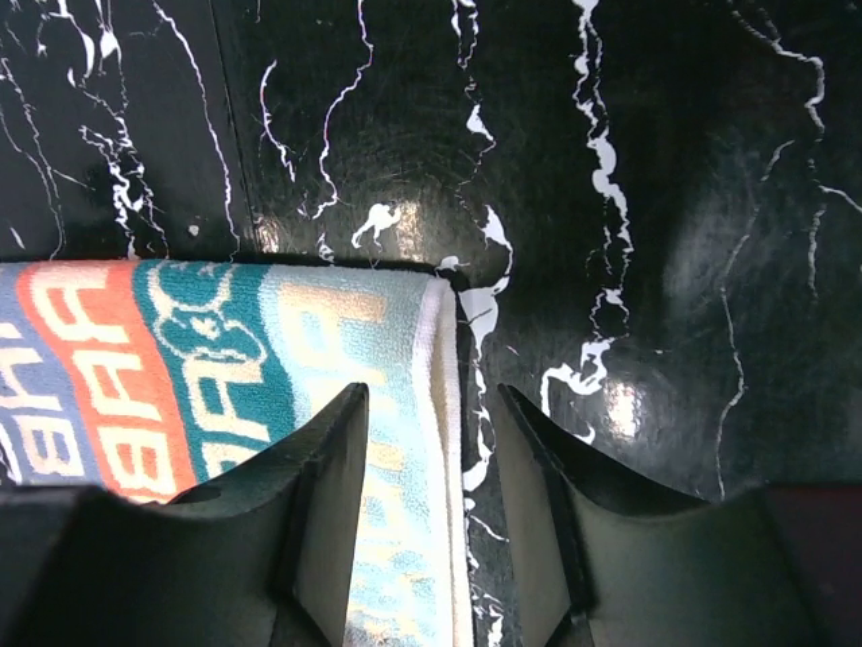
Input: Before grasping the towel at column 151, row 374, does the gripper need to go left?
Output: yes
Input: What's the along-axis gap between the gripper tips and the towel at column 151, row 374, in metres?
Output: 0.054 metres
